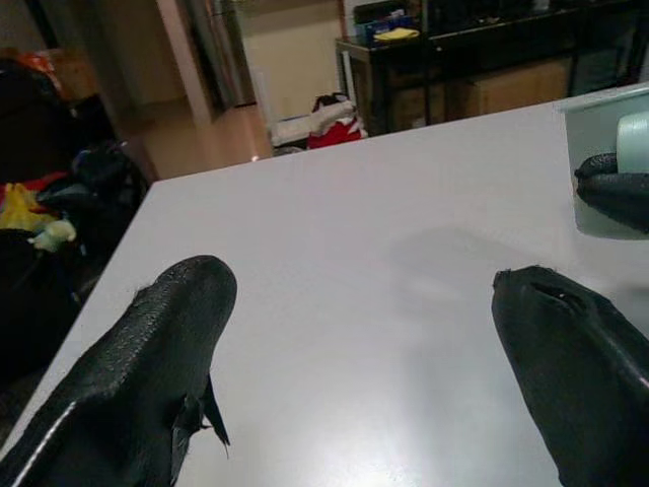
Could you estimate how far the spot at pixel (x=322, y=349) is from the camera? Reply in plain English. About 295 millimeters from the camera.
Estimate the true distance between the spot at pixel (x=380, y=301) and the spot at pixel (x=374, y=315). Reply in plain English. Estimated: 15 millimeters.
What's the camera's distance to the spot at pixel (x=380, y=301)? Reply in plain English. Looks like 327 millimeters.
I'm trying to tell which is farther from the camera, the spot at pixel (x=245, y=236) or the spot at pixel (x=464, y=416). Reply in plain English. Looks like the spot at pixel (x=245, y=236).
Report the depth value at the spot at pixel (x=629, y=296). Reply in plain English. That's 287 millimeters.
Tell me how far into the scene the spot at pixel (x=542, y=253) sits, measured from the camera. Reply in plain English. That's 344 millimeters.
